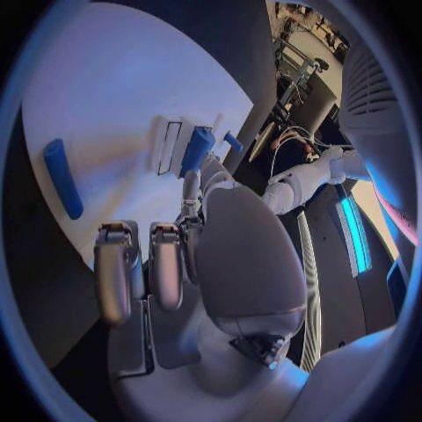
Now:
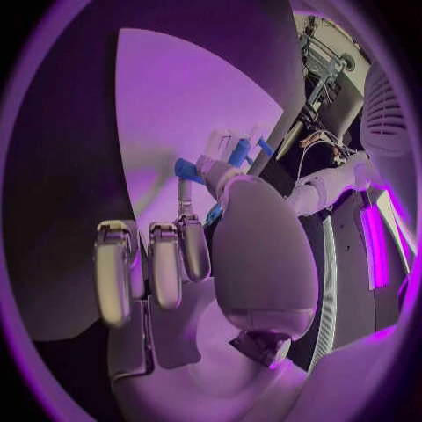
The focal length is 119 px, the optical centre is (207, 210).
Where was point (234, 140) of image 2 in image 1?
[187, 128]
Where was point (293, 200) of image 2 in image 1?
[267, 199]
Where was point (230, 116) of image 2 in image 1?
[182, 98]
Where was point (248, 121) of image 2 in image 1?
[209, 108]
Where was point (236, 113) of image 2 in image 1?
[190, 95]
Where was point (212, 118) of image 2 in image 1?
[153, 98]
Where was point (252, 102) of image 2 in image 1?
[213, 83]
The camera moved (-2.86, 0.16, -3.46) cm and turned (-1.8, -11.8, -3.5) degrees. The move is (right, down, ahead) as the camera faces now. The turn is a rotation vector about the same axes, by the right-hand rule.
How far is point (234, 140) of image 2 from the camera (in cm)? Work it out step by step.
Same point in image 1: (187, 128)
Lens distortion: too large to triangulate
Depth by eye: about 14.9 cm
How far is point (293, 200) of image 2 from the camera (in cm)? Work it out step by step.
Same point in image 1: (267, 199)
Lens distortion: too large to triangulate
Depth by eye: about 32.9 cm
